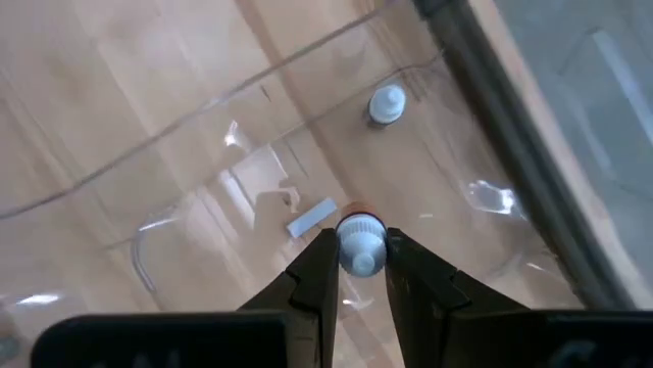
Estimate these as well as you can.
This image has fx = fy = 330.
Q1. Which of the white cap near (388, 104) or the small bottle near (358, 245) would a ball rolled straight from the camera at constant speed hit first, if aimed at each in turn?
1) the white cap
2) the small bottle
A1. 2

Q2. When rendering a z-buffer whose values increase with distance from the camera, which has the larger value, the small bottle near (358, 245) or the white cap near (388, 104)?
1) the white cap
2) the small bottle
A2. 1

